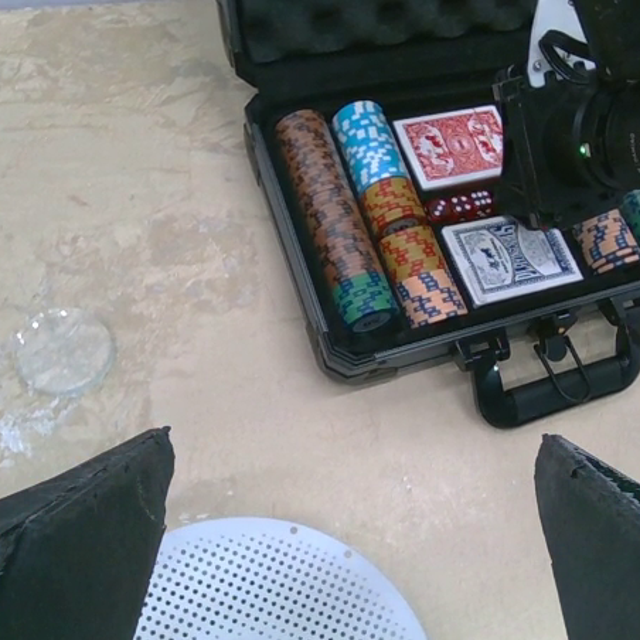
In this image, the case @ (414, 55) sits on the gripper's right.
Along the tool axis, the blue-and-white card deck sits beyond the tool tip by 0.258 m.
Measured along the approach axis, the fingertips are short of the case by 0.391 m.
Lining my fingers up with the blue-and-white card deck takes a sideways move of 0.100 m to the right.
